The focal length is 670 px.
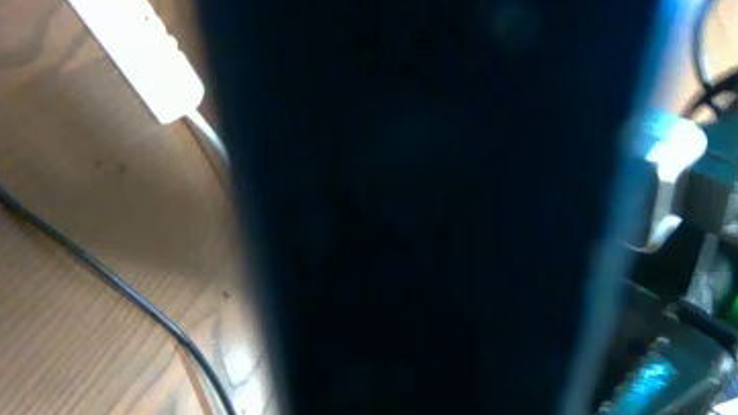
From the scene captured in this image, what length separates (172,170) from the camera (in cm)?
49.8

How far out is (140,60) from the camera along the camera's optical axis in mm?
495

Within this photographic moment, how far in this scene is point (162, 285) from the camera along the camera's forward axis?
42.7 centimetres

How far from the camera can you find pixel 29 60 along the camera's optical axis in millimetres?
415

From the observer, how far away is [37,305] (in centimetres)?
33.6

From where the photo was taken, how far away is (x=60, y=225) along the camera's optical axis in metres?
0.373

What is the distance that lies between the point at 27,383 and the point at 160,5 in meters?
0.396

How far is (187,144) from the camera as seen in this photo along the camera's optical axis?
533 millimetres

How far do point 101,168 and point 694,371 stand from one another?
1.178 feet

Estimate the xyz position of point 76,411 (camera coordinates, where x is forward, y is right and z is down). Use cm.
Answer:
(32.7, -13.9, 9.8)

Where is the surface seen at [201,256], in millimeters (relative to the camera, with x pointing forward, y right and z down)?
(478, -117, 35)

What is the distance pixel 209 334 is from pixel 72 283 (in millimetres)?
108

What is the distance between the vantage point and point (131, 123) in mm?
481

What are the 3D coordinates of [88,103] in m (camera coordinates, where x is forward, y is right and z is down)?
(0.445, -0.180, -0.068)

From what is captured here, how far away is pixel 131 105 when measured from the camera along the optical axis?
0.490 m
